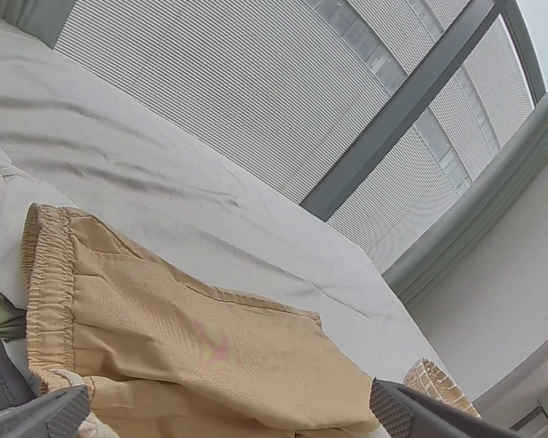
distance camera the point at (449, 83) 1362 millimetres
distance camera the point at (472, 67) 1361 millimetres
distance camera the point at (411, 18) 1244 millimetres
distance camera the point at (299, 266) 704 millimetres
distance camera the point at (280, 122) 1308 millimetres
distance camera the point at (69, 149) 389 millimetres
